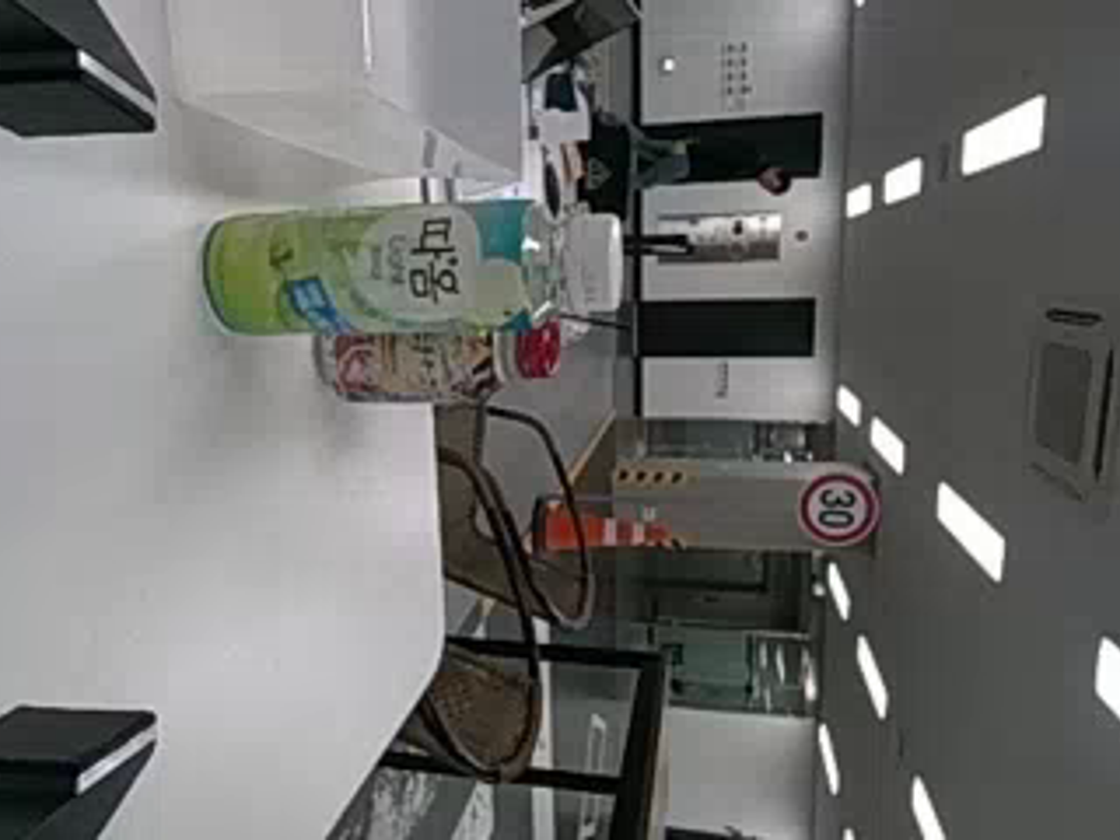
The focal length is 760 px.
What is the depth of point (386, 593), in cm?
55.4
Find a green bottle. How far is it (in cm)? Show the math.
Position in the image: (421, 267)
Edges: (382, 209), (388, 332)
Apparent size = sqrt((388 - 382)^2 + (332 - 209)^2) = 123 px
Real size ≈ 5.2 cm
Distance from the camera = focal length * real size / apparent size = 760 * 5.2 / 123 = 32.1 cm
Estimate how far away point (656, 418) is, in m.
11.418
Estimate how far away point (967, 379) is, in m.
5.145
